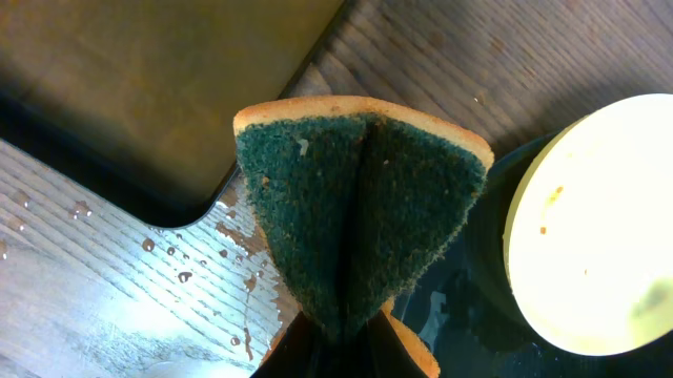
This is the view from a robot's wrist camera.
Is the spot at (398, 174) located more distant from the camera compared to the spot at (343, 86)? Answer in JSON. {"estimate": false}
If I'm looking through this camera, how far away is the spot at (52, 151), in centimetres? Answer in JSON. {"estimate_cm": 19.3}
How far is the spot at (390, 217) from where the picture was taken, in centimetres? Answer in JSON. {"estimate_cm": 6.9}
